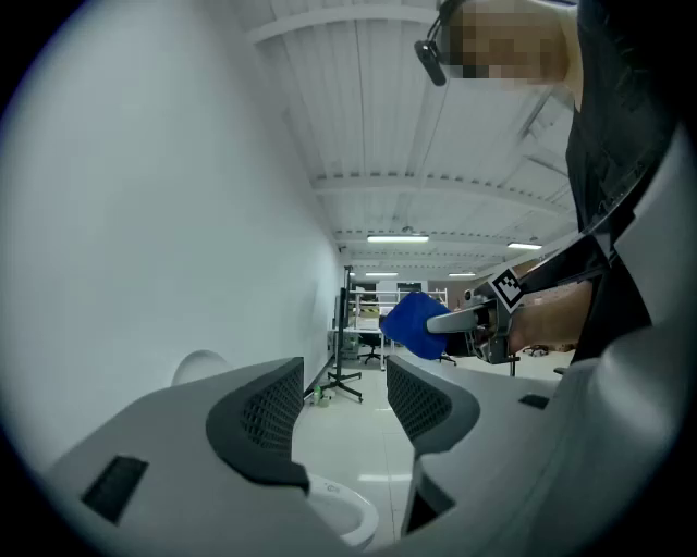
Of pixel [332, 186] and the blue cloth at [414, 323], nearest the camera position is the blue cloth at [414, 323].
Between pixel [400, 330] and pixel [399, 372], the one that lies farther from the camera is pixel [400, 330].
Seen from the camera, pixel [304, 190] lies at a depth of 1758 millimeters.
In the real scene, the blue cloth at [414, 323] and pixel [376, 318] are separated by 3047 millimeters, point to point.
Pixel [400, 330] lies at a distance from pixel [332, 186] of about 2245 millimeters.
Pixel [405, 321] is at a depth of 234 millimeters.
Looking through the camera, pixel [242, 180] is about 757 millimeters away.
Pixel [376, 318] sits 3152 millimeters from the camera.
